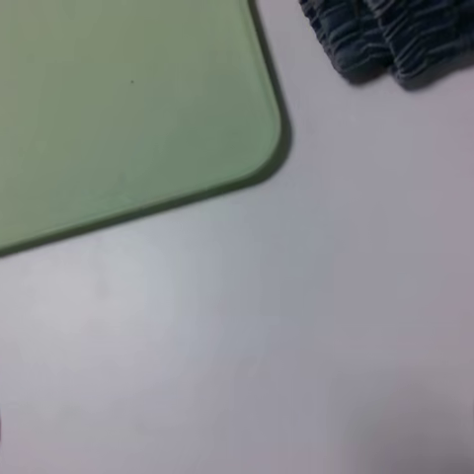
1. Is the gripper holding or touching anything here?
Nothing that can be seen
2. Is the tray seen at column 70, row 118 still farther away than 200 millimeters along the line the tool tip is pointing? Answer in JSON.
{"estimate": true}
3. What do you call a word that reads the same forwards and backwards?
It is called a palindrome.
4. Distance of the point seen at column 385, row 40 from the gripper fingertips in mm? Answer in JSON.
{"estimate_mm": 247}
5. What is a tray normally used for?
A tray is normally used for holding or carrying things such as food and drinks.
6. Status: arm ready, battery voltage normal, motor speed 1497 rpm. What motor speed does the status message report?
The reported motor speed is 1497 rpm.
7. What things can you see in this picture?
There is a flat green object with a rounded corner and some dark blue gathered fabric on a pale surface.
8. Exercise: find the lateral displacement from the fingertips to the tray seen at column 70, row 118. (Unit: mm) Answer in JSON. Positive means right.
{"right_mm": -90}
